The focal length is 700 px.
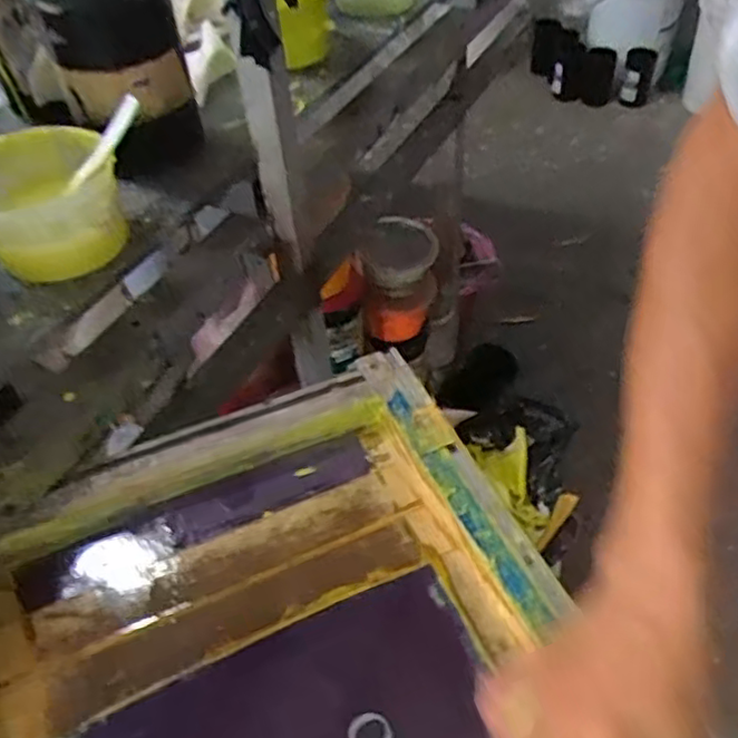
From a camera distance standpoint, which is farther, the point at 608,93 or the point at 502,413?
the point at 608,93

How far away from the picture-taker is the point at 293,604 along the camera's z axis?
484 mm

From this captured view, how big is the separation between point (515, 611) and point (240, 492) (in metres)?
0.224

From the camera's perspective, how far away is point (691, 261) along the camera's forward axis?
36.2 centimetres

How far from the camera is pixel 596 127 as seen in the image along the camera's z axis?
2181 mm

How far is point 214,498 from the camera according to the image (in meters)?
0.537

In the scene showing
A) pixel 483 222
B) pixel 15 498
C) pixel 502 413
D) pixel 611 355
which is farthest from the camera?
pixel 483 222

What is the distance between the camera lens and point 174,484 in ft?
1.739

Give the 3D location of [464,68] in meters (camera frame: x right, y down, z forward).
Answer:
(0.135, -0.421, 0.992)

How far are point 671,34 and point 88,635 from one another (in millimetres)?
2357

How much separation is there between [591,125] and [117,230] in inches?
78.64

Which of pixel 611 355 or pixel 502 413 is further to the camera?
pixel 611 355

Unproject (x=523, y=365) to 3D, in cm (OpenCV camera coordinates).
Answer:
(33.6, -0.7, 150.0)

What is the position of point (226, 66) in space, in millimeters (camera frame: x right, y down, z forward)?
(-145, -310, 740)

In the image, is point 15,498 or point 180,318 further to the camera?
point 180,318

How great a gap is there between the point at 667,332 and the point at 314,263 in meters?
0.396

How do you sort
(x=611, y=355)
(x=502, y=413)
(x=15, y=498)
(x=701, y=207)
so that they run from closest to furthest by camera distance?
(x=701, y=207)
(x=15, y=498)
(x=502, y=413)
(x=611, y=355)

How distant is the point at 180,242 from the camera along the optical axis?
0.580 m

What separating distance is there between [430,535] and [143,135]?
0.423 m

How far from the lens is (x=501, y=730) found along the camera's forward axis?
1.306ft

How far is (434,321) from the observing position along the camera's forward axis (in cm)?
118.8

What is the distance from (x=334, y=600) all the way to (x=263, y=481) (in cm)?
11.2

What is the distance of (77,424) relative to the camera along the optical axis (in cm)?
51.4
